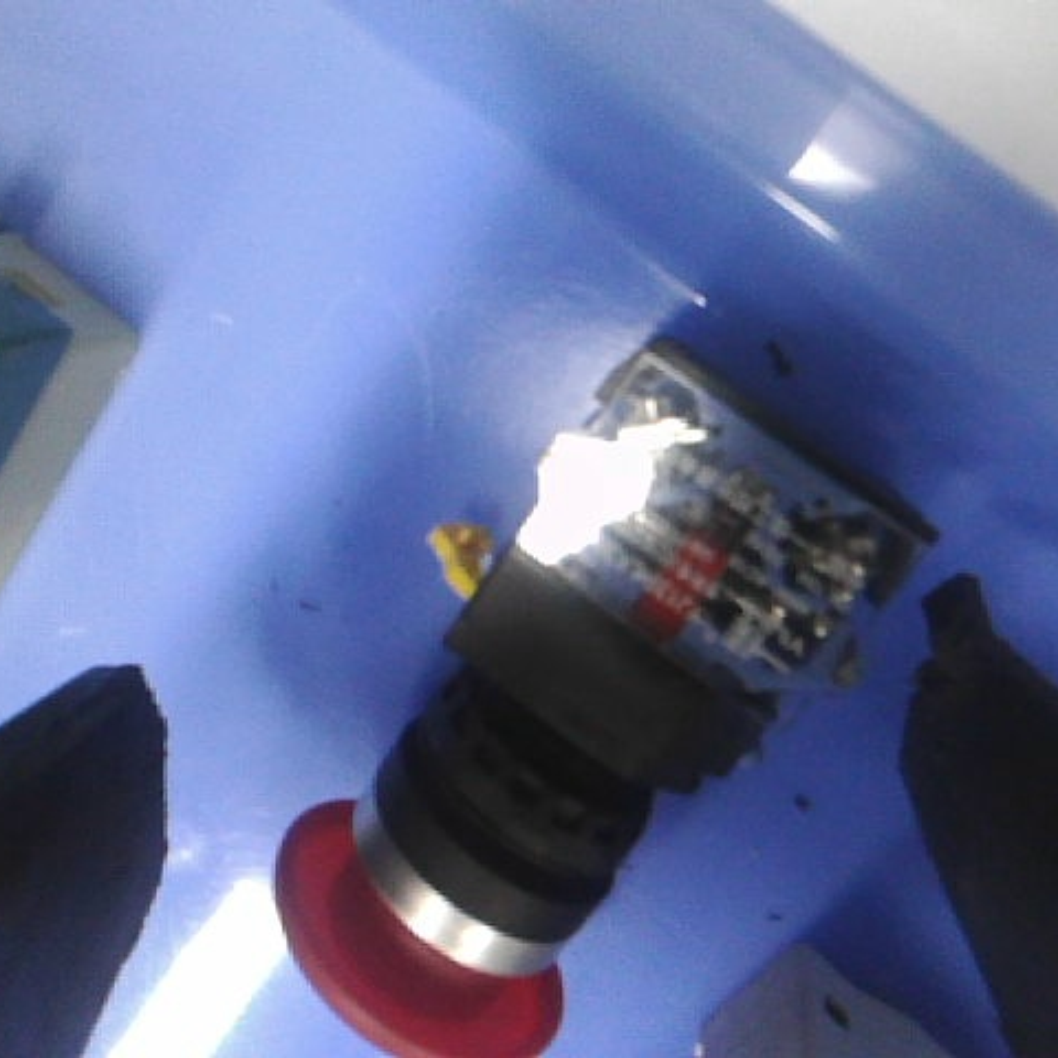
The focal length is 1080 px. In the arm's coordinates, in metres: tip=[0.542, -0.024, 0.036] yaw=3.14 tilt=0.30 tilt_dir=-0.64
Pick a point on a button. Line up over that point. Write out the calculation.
Button: at (600, 706)
Spot straight below the gripper: (531, 794)
Gap right in the image ≈ 0.008 m
Gap up in the image ≈ 0.014 m
Image right, in the arm's axes = (cos(yaw), sin(yaw)) = (cos(3.14), sin(3.14)) = (-1.000, 0.002)
Image up, in the arm's axes = (-sin(yaw), cos(yaw)) = (-0.002, -1.000)
Move = gap right × image right + gap up × image up = 0.008 × (-1.000, 0.002) + 0.014 × (-0.002, -1.000) = (-0.008, -0.014) m
Target = tip + move = (0.542, -0.024) + (-0.008, -0.014) = (0.534, -0.038) m
Distance to move = √((-0.008)² + (-0.014)²) = 0.016 m
Lined up already (within 0.02 m)? 0.016 < 0.02, so yes
